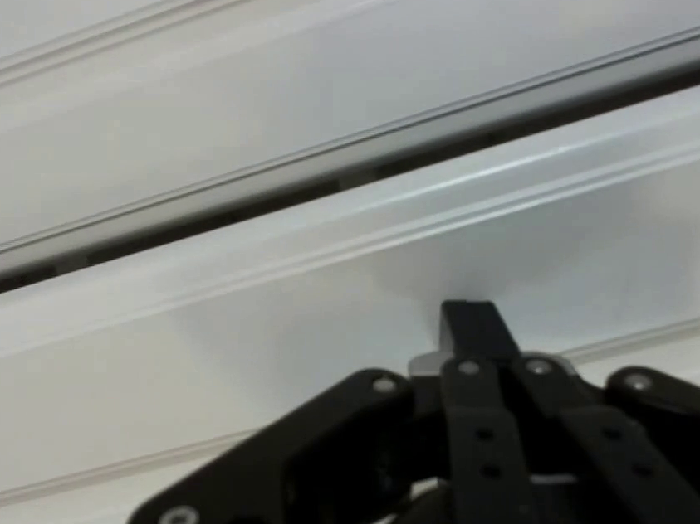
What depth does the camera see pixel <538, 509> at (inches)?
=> 3.2
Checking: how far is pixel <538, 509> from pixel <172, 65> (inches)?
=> 9.2
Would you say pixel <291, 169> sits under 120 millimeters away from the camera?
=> No.
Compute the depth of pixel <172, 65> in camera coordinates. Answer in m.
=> 0.257
